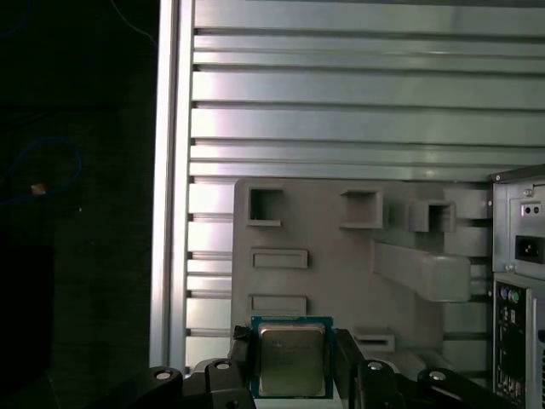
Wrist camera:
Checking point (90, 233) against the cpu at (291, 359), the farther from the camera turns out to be point (90, 233).
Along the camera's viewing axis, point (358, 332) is 333 millimetres out.
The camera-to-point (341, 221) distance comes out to 346 millimetres.
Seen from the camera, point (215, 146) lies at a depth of 356 millimetres.
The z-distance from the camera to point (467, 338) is 351 millimetres.
